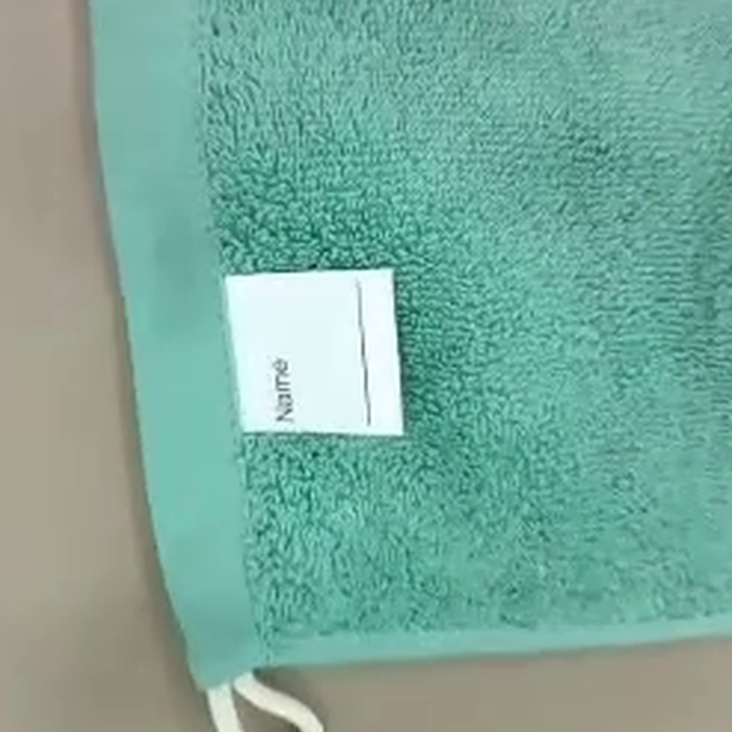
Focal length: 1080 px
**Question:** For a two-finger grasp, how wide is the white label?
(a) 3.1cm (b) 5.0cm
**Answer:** (a)

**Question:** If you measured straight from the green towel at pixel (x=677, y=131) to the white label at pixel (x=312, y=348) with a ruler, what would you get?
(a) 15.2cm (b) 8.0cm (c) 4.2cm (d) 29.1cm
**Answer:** (b)

